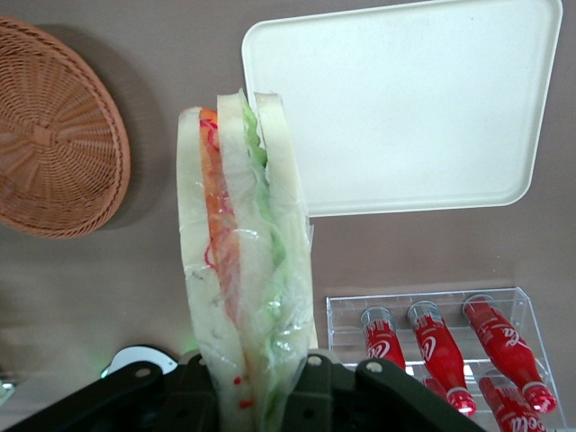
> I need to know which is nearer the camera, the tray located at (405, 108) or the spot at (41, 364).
It's the tray located at (405, 108).
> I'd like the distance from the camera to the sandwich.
Maybe 4.1 inches.
